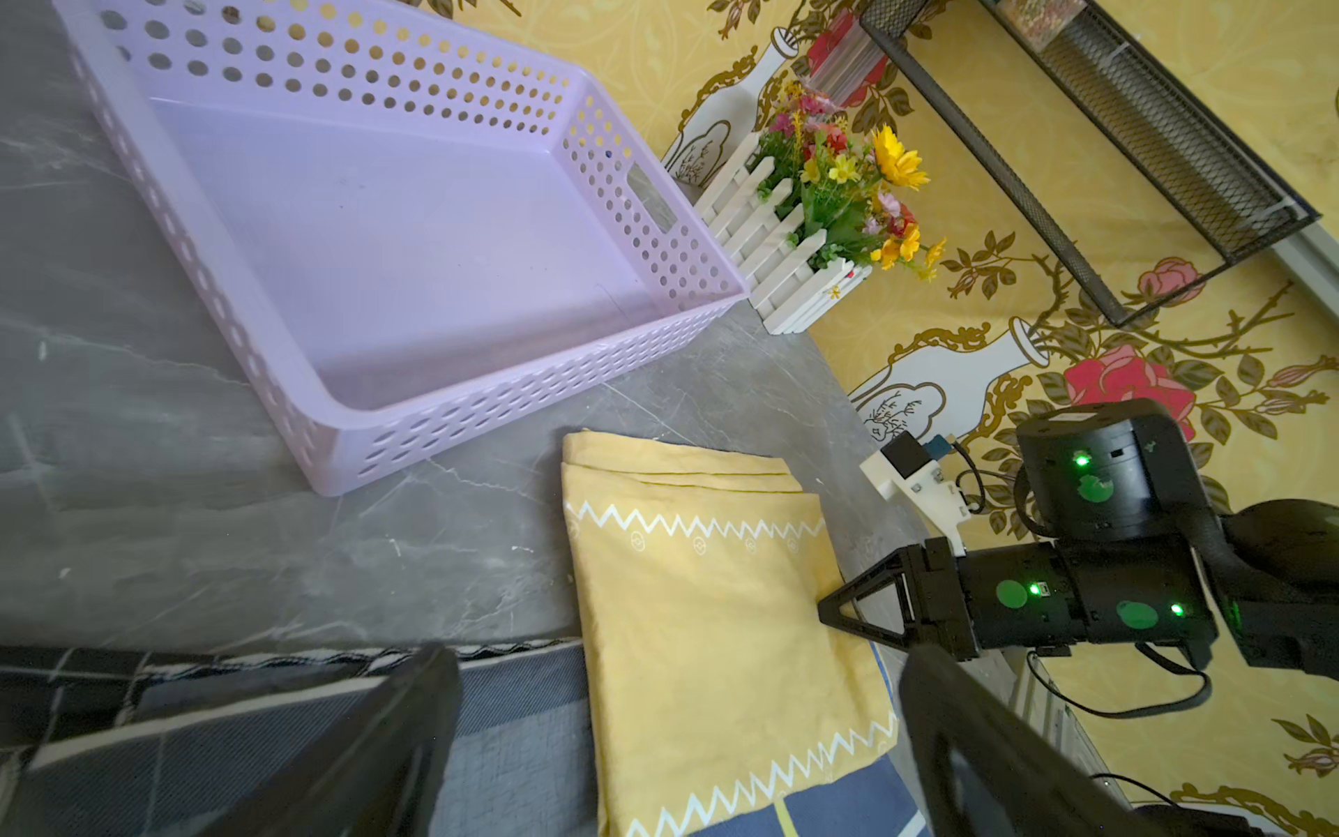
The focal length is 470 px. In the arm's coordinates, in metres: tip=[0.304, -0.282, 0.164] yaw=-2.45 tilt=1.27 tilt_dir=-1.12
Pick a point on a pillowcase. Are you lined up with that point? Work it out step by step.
Pillowcase: at (709, 651)
Spot straight below the gripper: (450, 754)
Gap right in the picture ≈ 0.137 m
Gap up in the picture ≈ 0.058 m
Picture right, in the arm's axes = (cos(yaw), sin(yaw)) = (cos(-2.45), sin(-2.45)) = (-0.770, -0.638)
Picture up, in the arm's axes = (-sin(yaw), cos(yaw)) = (0.638, -0.770)
Move = gap right × picture right + gap up × picture up = 0.137 × (-0.770, -0.638) + 0.058 × (0.638, -0.770) = (-0.068, -0.132) m
New position = tip + move = (0.304, -0.282) + (-0.068, -0.132) = (0.236, -0.414) m
Distance to move = √((-0.068)² + (-0.132)²) = 0.148 m
Lined up (within 0.02 m)? 0.148 ≥ 0.02, so no
